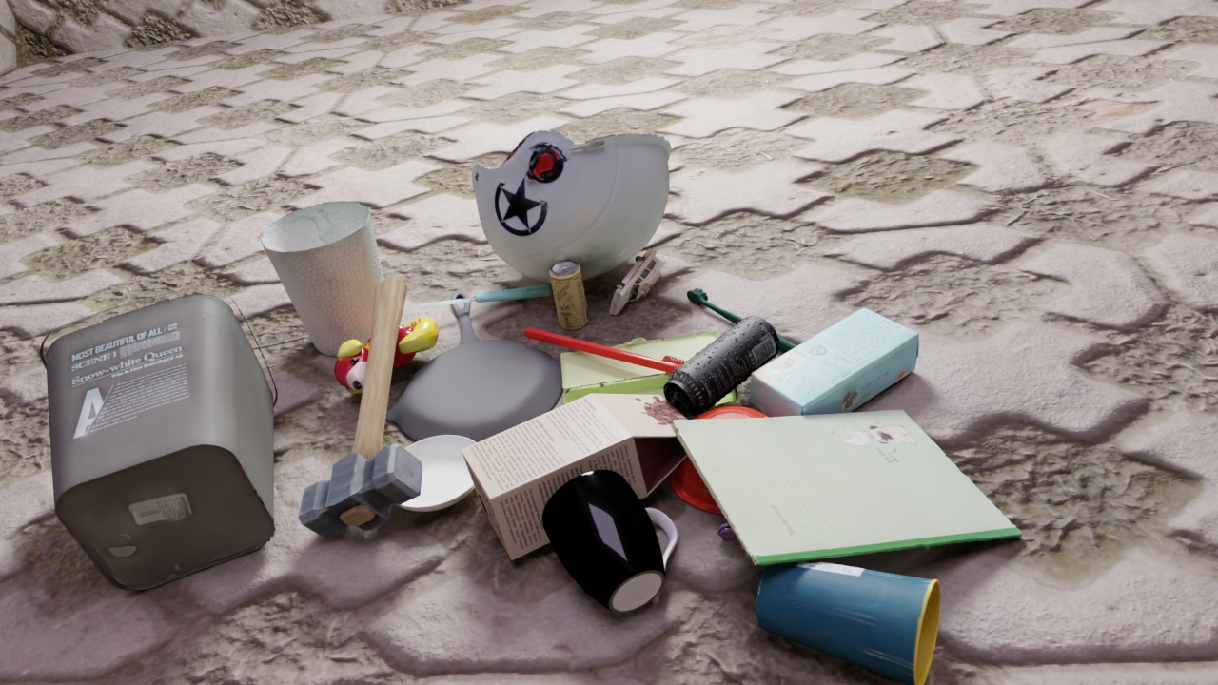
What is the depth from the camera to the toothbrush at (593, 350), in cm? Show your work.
Edges: (524, 332), (675, 368)
Real span parallel to the image plane ≈ 17.6 cm
Apparent span = √((675 - 524)² + (368 - 332)²) = 155 px
Focal length ≈ 870 px
Distance from the camera = focal length · real span / apparent span = 870 · 17.6 / 155 = 98.8 cm
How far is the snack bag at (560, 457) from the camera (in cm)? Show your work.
Edges: (484, 511), (683, 417)
Real span parallel to the image plane ≈ 20.7 cm
Apparent span = √((683 - 484)² + (511 - 417)²) = 220 px
Distance from the camera = focal length · real span / apparent span = 870 · 20.7 / 220 = 81.9 cm
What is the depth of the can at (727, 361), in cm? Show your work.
Edges: (670, 404), (773, 327)
Real span parallel to the image plane ≈ 13.3 cm
Apparent span = √((773 - 670)² + (404 - 327)²) = 129 px
Distance from the camera = focal length · real span / apparent span = 870 · 13.3 / 129 = 89.7 cm
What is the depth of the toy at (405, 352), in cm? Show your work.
Edges: (336, 380), (433, 319)
Real span parallel to the image plane ≈ 13.6 cm
Apparent span = √((433 - 336)² + (380 - 319)²) = 115 px
Distance from the camera = focal length · real span / apparent span = 870 · 13.6 / 115 = 102.9 cm
